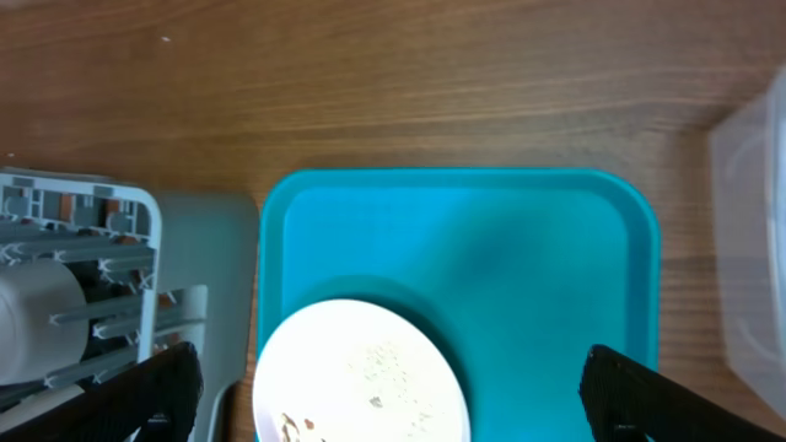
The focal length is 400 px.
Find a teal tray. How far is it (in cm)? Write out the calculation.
Location: (506, 253)
Edges: (259, 305), (657, 305)
Size in the image = 657 - 259 = 398 px
Real size: about 30.8 cm
Distance = focal length * real size / size in the image = 400 * 30.8 / 398 = 31.0 cm
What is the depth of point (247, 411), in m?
0.376
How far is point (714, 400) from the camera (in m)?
0.259
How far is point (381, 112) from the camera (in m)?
0.336
